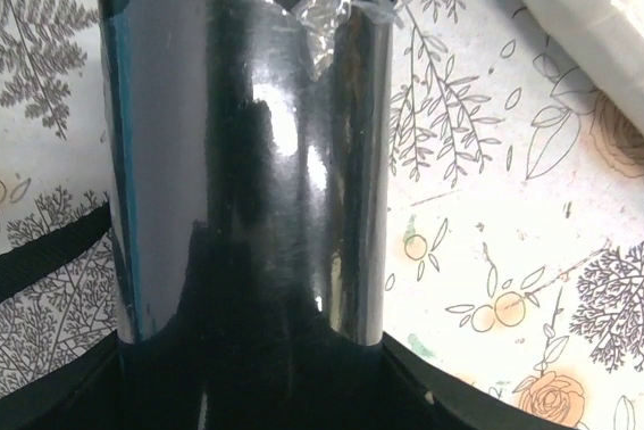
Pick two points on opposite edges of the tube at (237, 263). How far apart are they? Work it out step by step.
Real size ≈ 5.8 cm
Endpoints: (115, 263), (383, 263)
Apparent size = 383 − 115 = 268 px
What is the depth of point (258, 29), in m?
0.084
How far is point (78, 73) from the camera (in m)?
0.149
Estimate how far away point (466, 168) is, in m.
0.162
